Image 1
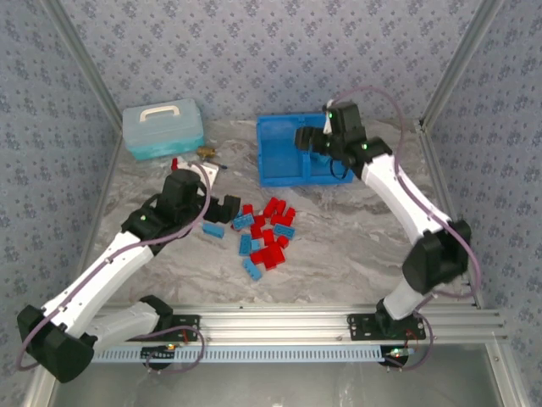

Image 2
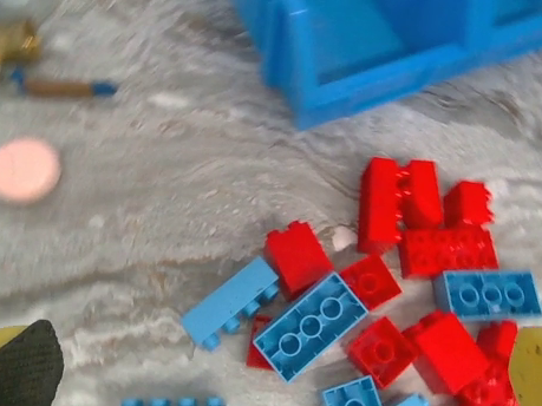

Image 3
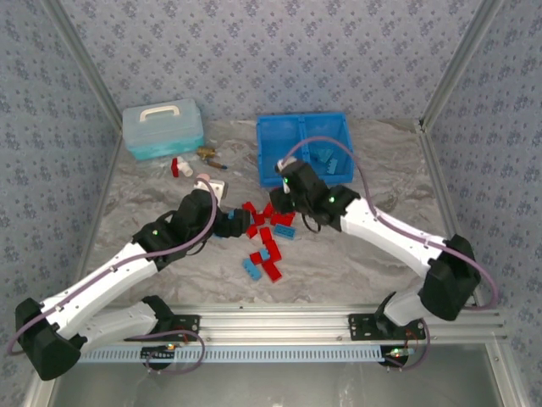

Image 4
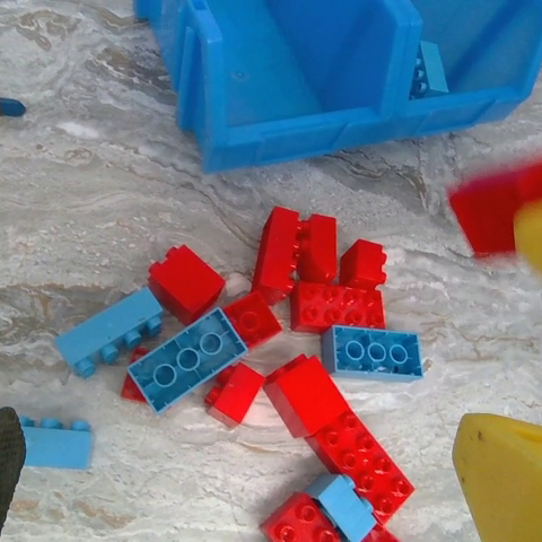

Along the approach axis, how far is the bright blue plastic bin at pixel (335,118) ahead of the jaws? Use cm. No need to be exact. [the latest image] Approx. 28 cm
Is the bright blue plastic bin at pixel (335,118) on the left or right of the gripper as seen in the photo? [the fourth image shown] Right
